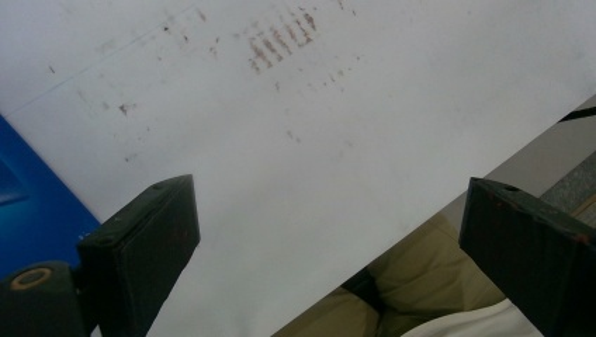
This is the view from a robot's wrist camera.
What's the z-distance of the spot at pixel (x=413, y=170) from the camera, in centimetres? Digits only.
31.8

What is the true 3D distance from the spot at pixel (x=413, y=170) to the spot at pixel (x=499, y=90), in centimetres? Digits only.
13.0

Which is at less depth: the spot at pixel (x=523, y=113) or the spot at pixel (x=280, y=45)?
spot at pixel (x=280, y=45)

